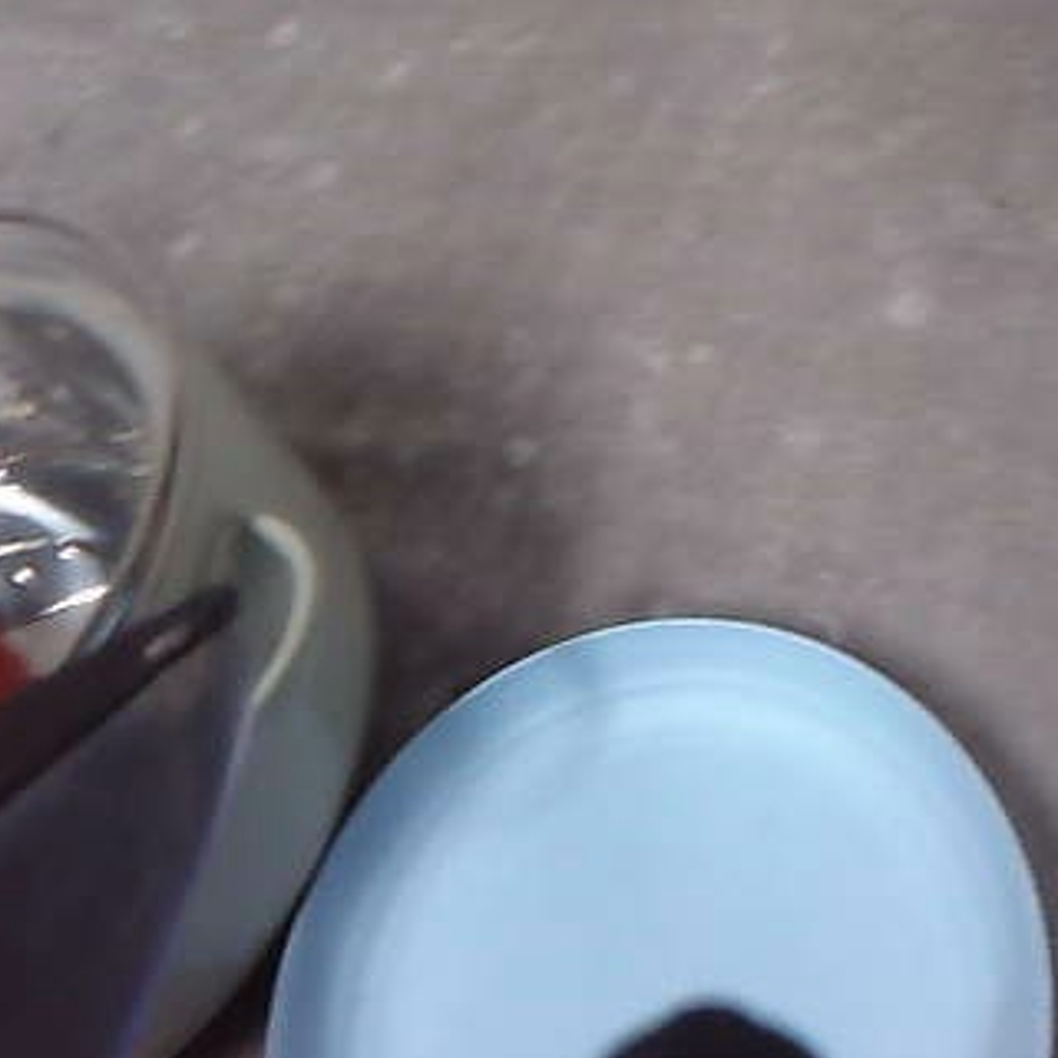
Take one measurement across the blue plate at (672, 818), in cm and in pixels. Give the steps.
True size: about 19.2 cm
Opposite edges: (319, 877), (1029, 877)
Apparent size = 1029 - 319 = 710 px
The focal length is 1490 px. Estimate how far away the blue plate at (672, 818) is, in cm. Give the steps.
Depth = focal length * true size / apparent size = 1490 * 19.2 / 710 = 40.3 cm
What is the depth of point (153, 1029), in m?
0.377
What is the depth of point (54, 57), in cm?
76.7
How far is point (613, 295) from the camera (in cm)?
56.4
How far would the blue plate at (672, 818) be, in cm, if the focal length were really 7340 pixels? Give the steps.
Depth = focal length * true size / apparent size = 7340 * 19.2 / 710 = 198.5 cm
